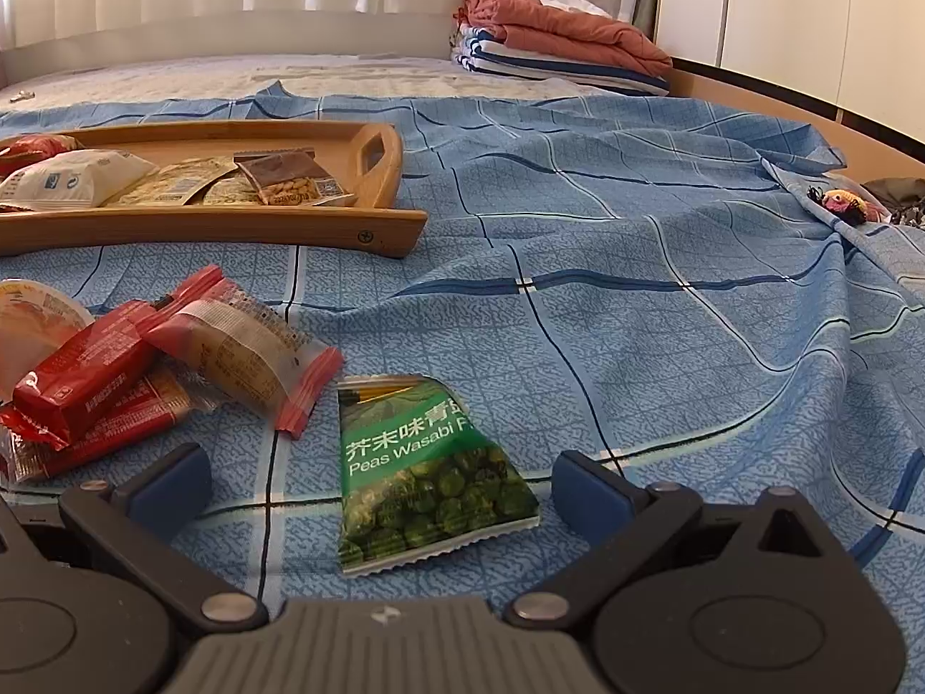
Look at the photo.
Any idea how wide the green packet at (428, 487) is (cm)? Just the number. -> 4.7
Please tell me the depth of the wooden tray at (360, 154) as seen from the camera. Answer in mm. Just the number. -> 407
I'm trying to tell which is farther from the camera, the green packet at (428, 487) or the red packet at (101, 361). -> red packet
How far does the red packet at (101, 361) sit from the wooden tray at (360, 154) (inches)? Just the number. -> 11.8
